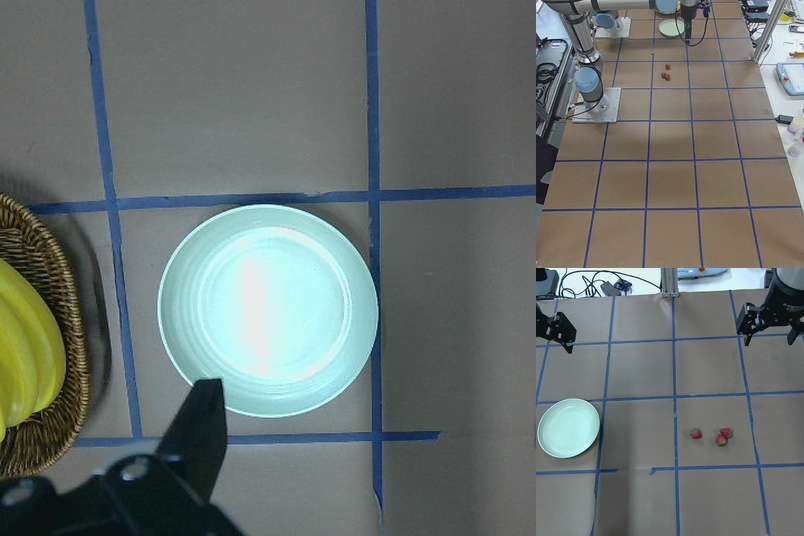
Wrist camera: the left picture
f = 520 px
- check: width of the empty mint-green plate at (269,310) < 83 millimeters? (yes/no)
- No.
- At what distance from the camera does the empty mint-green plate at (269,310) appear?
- 488 millimeters.
